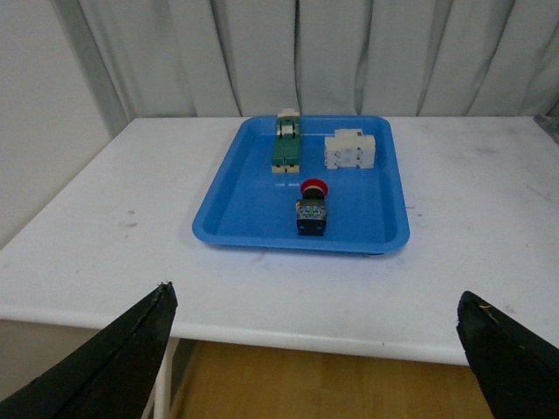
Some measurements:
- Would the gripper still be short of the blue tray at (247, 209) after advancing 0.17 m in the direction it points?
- yes
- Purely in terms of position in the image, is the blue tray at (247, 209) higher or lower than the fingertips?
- higher
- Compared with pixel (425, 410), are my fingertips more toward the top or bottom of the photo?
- top
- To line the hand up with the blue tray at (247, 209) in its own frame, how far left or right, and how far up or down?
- left: 5.5 cm, then down: 18.2 cm
